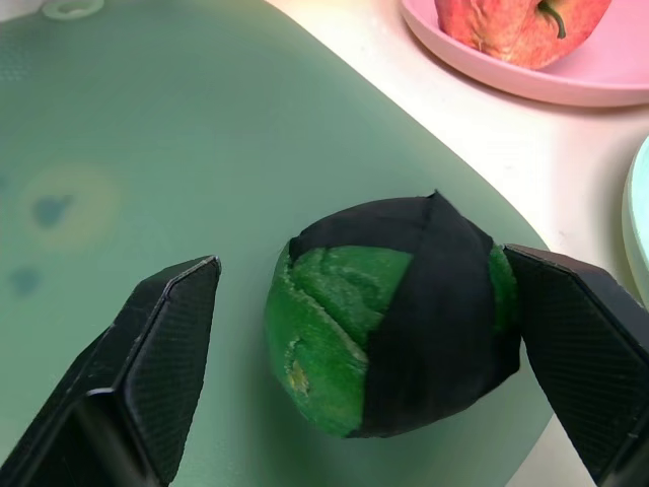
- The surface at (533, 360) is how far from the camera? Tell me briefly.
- Roughly 0.083m from the viewpoint.
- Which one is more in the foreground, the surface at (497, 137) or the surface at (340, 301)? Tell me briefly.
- The surface at (340, 301).
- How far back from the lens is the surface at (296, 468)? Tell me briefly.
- Roughly 0.098m from the viewpoint.
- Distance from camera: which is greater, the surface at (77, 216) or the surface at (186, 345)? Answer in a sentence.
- It's the surface at (77, 216).
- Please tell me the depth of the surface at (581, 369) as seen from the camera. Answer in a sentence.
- Its depth is about 0.070m.
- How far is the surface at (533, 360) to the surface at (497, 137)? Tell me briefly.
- Roughly 0.149m in a straight line.
